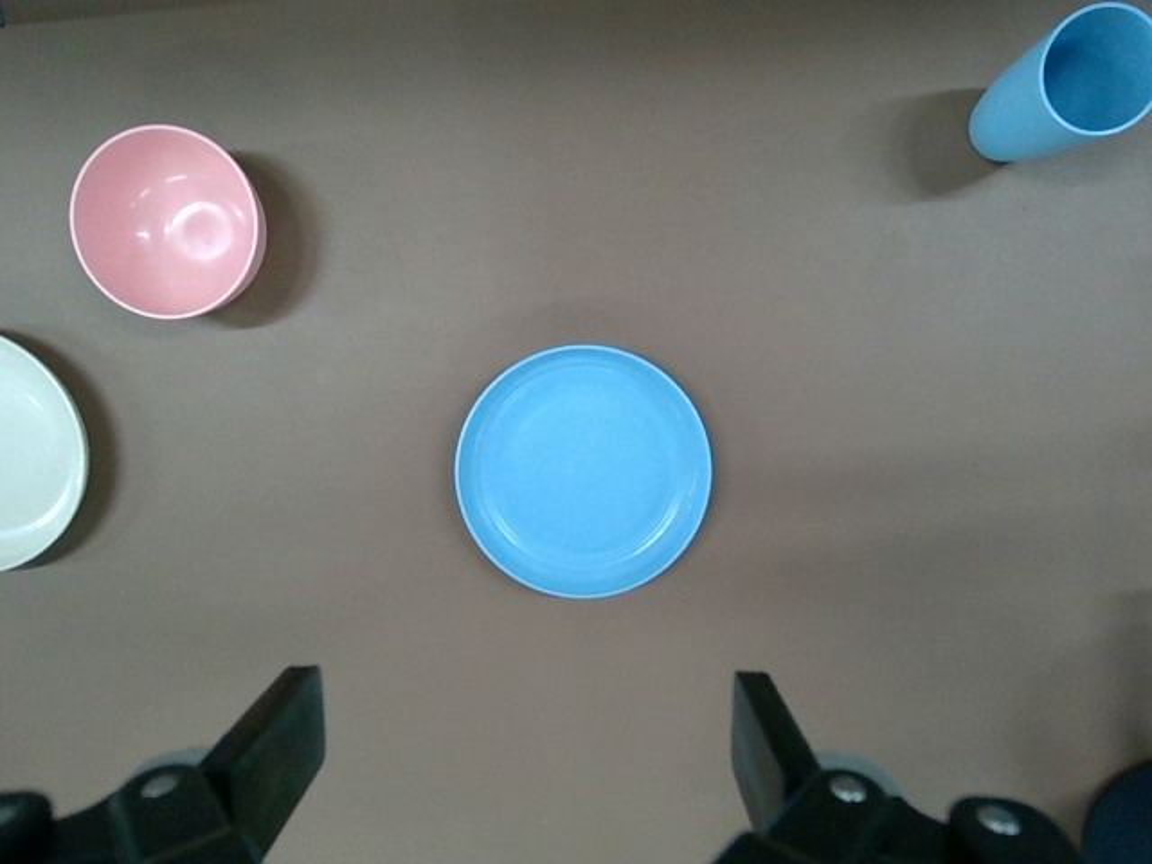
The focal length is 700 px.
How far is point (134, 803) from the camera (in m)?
0.100
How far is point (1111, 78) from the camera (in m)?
0.472
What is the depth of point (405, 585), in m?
0.574
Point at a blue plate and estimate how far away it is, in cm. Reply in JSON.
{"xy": [584, 470], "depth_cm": 55.6}
